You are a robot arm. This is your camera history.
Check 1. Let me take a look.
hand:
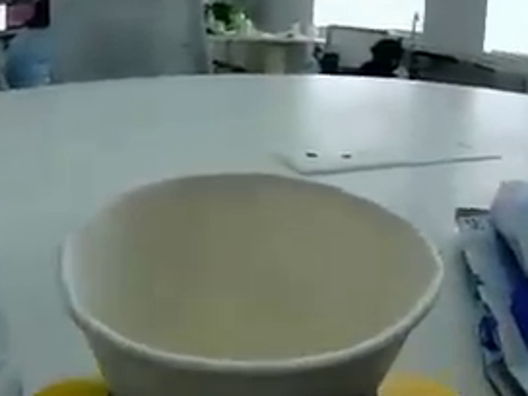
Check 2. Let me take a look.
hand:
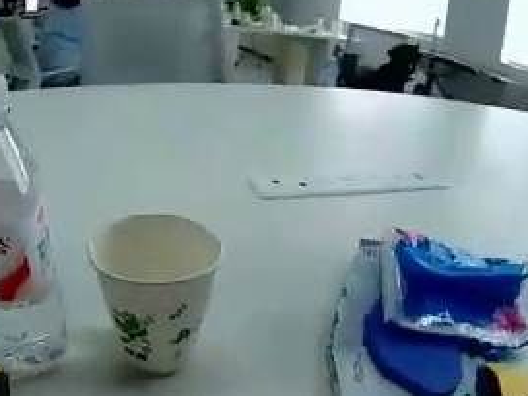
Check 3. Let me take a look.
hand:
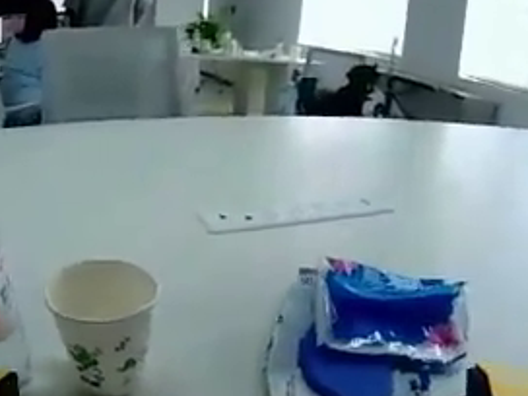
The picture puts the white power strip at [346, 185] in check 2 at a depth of fifty-two centimetres.
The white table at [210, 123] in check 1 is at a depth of forty-eight centimetres.
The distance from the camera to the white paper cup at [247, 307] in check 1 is twelve centimetres.
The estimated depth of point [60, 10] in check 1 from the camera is ninety centimetres.
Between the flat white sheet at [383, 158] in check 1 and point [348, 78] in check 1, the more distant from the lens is point [348, 78] in check 1.
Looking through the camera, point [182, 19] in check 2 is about one hundred sixteen centimetres away.
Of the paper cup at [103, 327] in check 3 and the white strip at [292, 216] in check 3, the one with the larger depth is the white strip.
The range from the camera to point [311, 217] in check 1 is twelve centimetres.
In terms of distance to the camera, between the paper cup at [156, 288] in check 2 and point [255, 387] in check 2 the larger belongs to point [255, 387] in check 2.
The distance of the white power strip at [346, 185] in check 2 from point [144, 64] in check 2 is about eighty-six centimetres.
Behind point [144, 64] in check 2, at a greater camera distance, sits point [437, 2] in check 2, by one hundred seventy-nine centimetres.
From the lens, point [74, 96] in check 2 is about eighty centimetres away.
